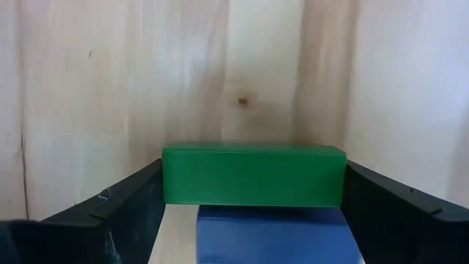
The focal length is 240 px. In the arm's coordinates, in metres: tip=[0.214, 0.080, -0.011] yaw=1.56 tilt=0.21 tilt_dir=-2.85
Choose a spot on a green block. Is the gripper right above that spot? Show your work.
Green block: pixel (253, 174)
Where the gripper would land: (256, 170)
Gap right in the picture ≈ -0.001 m
Gap up in the picture ≈ 0.003 m
Picture right, in the arm's axes = (cos(yaw), sin(yaw)) = (cos(1.56), sin(1.56)) = (0.011, 1.000)
Picture up, in the arm's axes = (-sin(yaw), cos(yaw)) = (-1.000, 0.011)
Move = gap right × picture right + gap up × picture up = -0.001 × (0.011, 1.000) + 0.003 × (-1.000, 0.011) = (-0.003, -0.001) m
Goal = tip + move = (0.214, 0.080) + (-0.003, -0.001) = (0.211, 0.079) m
Distance to move = √((-0.003)² + (-0.001)²) = 0.003 m
Lined up (within 0.02 m)? 0.003 < 0.02, so yes
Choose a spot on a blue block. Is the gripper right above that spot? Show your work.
Blue block: pixel (275, 234)
Where the gripper would land: (256, 170)
Gap right in the picture ≈ 0.008 m
Gap up in the picture ≈ -0.023 m
Picture right, in the arm's axes = (cos(yaw), sin(yaw)) = (cos(1.56), sin(1.56)) = (0.011, 1.000)
Picture up, in the arm's axes = (-sin(yaw), cos(yaw)) = (-1.000, 0.011)
Move = gap right × picture right + gap up × picture up = 0.008 × (0.011, 1.000) + (-0.023) × (-1.000, 0.011) = (0.023, 0.008) m
Goal = tip + move = (0.214, 0.080) + (0.023, 0.008) = (0.237, 0.088) m
Distance to move = √(0.023² + 0.008²) = 0.024 m
Lined up (within 0.02 m)? 0.024 ≥ 0.02, so no
